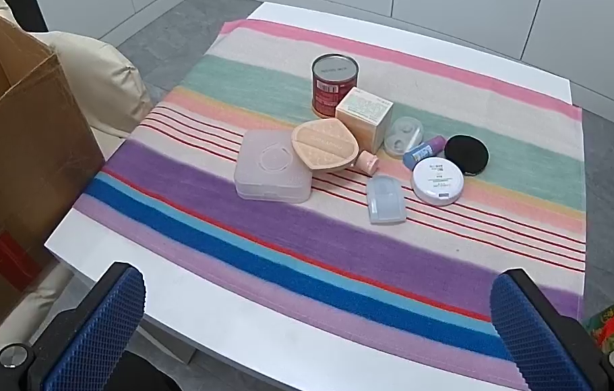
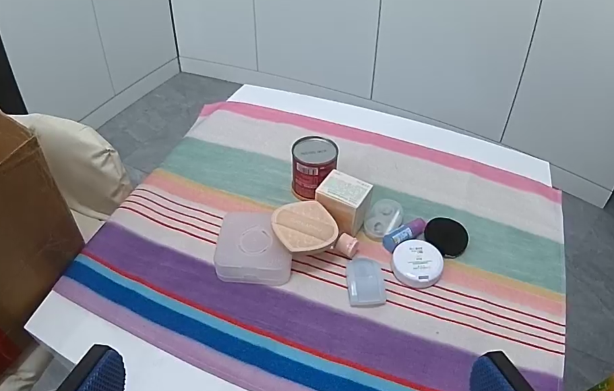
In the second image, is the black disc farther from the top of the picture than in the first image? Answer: yes
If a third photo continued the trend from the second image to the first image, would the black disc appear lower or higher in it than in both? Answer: higher
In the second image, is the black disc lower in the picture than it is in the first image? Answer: yes
